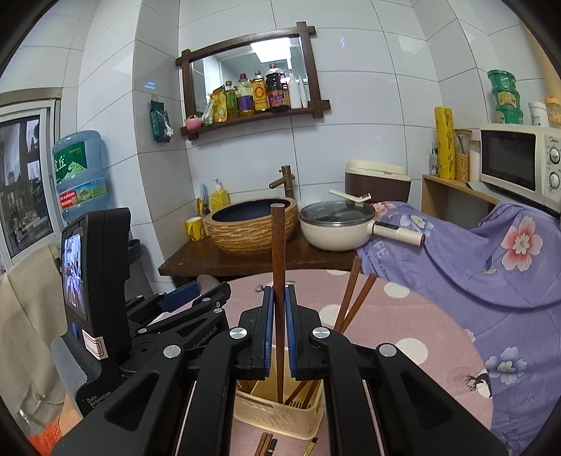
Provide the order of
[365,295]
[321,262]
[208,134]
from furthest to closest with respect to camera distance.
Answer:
1. [208,134]
2. [321,262]
3. [365,295]

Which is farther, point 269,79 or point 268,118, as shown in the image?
point 268,118

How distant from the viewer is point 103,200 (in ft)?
2.267

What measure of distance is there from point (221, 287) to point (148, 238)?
2.688 ft

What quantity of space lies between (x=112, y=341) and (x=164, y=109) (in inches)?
44.07

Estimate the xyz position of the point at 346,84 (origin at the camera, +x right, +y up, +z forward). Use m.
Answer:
(0.332, 0.758, 0.842)

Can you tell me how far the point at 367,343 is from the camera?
0.356m

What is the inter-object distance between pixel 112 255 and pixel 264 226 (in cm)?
64.9

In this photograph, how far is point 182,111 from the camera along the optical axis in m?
0.966

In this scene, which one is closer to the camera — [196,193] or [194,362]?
[194,362]

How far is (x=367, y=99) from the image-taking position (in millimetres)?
858

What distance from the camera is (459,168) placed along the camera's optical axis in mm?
714

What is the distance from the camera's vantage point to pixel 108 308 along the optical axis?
7.5cm

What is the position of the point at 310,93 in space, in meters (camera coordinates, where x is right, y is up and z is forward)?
(0.144, 0.682, 0.860)

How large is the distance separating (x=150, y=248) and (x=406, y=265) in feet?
3.352

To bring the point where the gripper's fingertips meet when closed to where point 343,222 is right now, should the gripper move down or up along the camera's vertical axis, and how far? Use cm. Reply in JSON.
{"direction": "up", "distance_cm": 7.9}

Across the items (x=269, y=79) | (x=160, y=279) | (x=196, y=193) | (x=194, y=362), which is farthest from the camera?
(x=196, y=193)

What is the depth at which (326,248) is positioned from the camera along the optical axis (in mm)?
724

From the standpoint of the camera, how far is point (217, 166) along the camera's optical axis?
1078 millimetres

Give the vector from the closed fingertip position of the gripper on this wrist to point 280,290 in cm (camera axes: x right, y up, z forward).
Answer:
(-0.1, 0.6, -0.8)

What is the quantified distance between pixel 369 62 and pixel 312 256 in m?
1.025

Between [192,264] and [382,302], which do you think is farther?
[192,264]

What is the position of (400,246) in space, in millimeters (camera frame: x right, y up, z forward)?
(389, -34, 620)

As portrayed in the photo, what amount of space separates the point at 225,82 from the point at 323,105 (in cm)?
54.6

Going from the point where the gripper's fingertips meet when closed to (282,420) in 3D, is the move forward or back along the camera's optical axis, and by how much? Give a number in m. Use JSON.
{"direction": "forward", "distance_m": 0.047}

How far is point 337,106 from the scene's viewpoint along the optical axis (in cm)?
89.7

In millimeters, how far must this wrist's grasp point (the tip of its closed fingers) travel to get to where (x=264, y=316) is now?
36
